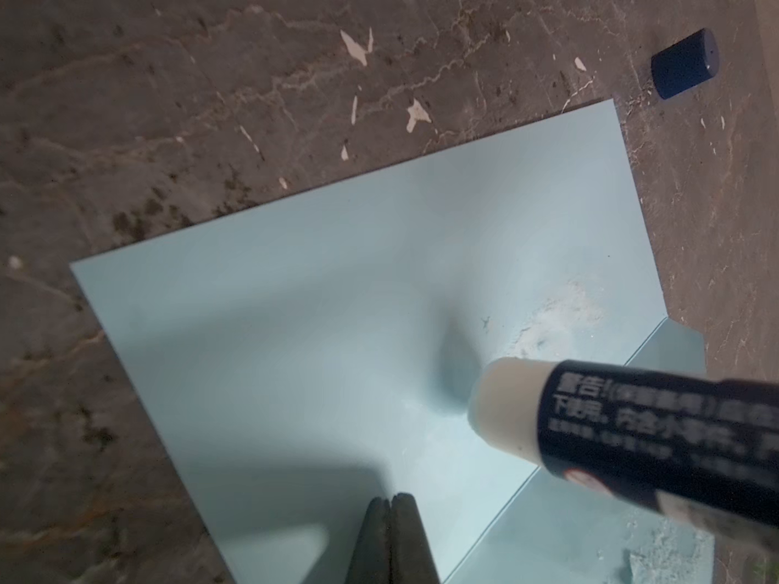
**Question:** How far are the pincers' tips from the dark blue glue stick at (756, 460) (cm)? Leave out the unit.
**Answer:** 7.4

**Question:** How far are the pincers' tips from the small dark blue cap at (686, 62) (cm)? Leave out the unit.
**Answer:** 27.0

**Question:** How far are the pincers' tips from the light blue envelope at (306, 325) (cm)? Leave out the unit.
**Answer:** 5.2

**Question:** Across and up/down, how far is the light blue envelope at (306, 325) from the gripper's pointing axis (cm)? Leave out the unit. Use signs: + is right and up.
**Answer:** (-2.0, 4.4)

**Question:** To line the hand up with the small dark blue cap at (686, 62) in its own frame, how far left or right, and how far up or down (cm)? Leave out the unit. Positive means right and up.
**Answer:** (16.9, 11.2)

